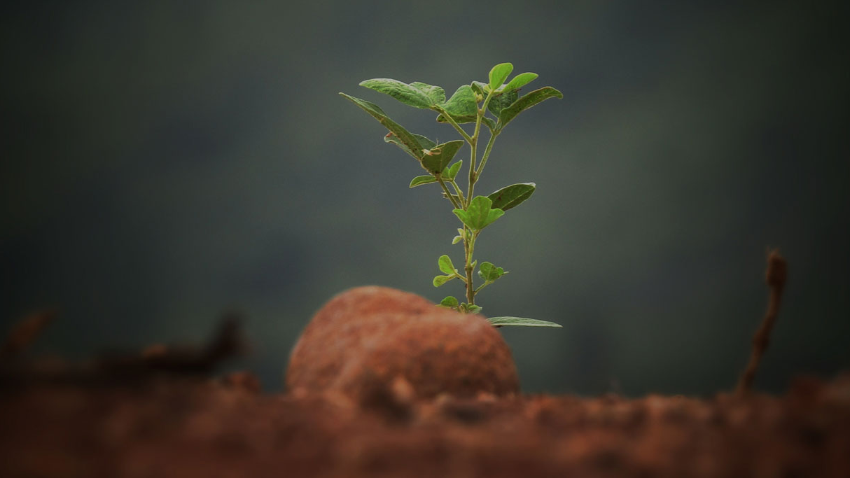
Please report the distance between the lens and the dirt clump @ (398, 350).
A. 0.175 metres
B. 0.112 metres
A. 0.175 metres
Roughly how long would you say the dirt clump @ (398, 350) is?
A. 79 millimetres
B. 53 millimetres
B. 53 millimetres
